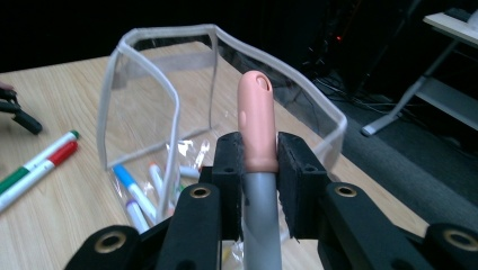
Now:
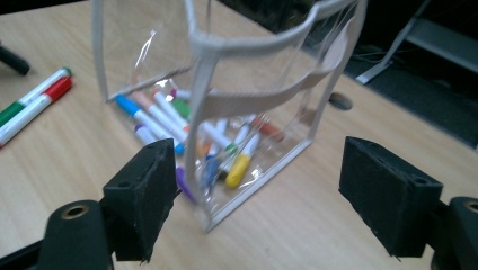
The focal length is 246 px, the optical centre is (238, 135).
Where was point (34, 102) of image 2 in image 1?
[38, 168]
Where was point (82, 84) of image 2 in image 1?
[87, 147]
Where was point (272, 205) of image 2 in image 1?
out of view
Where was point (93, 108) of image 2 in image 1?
[91, 175]
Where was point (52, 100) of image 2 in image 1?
[55, 165]
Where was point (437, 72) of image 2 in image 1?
[447, 129]
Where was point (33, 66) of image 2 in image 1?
[46, 126]
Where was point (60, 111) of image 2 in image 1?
[60, 177]
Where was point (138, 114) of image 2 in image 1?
[131, 187]
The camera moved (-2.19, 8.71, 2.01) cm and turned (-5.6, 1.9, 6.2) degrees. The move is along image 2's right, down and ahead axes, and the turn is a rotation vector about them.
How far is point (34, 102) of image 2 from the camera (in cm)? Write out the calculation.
Match in image 1: (38, 168)
Lens distortion: small
Corrected for the turn = (38, 168) rotated by (5.6, -1.9, -6.2) degrees = (30, 166)
Shift in y = 166 - 102 = 64 px
Pixels from centre = 166 - 135 = 31 px
Depth = (focal length * move down - pixels from centre * move ahead) / shift = (246 * 8.71 - 31 * 2.01) / 64 = (2142.66 - 62.31) / 64 = 2080.35 / 64 = 32.5 cm
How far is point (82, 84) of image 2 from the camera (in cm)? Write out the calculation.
Match in image 1: (87, 147)
Lens distortion: small
Corrected for the turn = (87, 147) rotated by (5.6, -1.9, -6.2) degrees = (77, 140)
Shift in y = 140 - 84 = 56 px
Pixels from centre = 140 - 135 = 5 px
Depth = (focal length * move down - pixels from centre * move ahead) / shift = (246 * 8.71 - 5 * 2.01) / 56 = (2142.66 - 10.05) / 56 = 2132.61 / 56 = 38.1 cm
